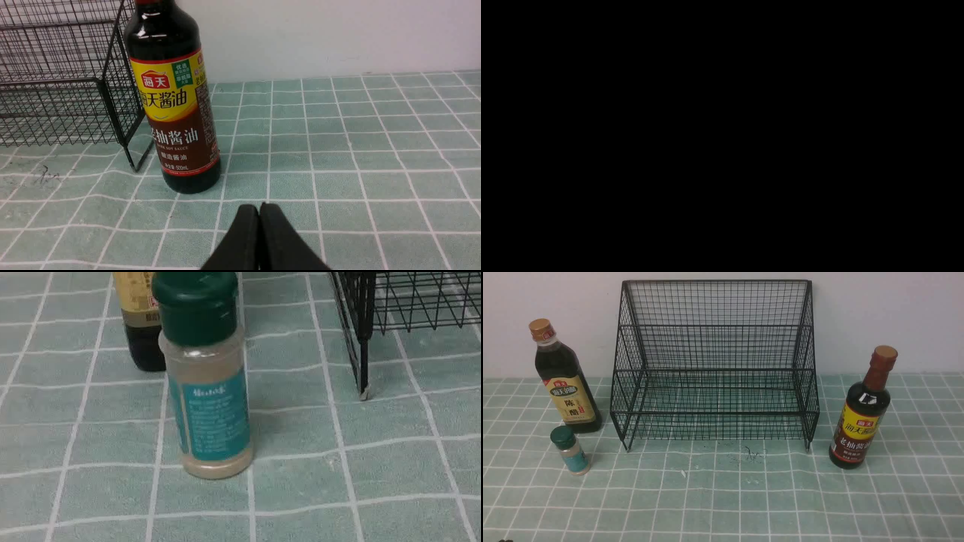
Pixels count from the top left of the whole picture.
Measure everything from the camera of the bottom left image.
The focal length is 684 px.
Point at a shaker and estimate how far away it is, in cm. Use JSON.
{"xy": [206, 368], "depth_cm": 29.9}
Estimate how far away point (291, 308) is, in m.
0.47
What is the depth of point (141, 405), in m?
0.40
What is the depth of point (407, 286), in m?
0.47
